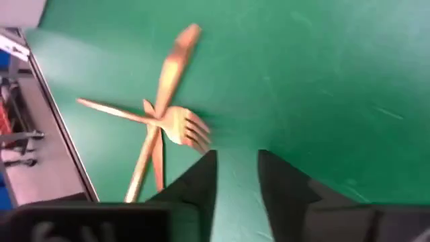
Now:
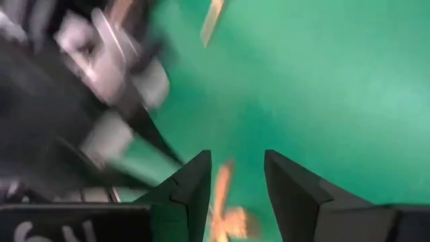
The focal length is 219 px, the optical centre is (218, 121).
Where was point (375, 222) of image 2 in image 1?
on the gripper
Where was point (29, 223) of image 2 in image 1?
on the gripper
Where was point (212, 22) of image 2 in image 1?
out of view
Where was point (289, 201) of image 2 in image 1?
on the gripper
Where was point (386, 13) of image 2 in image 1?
out of view
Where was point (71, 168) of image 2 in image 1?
out of view
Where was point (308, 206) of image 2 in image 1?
on the gripper
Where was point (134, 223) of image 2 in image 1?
on the gripper
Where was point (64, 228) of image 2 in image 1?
on the gripper
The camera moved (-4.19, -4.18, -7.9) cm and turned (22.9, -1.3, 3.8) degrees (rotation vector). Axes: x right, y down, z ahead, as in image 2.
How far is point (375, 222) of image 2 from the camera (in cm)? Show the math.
Match in image 1: it moves with the camera, so can't triangulate
Depth by eye: about 4.0 cm
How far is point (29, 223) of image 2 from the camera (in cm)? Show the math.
Match in image 1: it moves with the camera, so can't triangulate
Depth by eye: about 3.5 cm
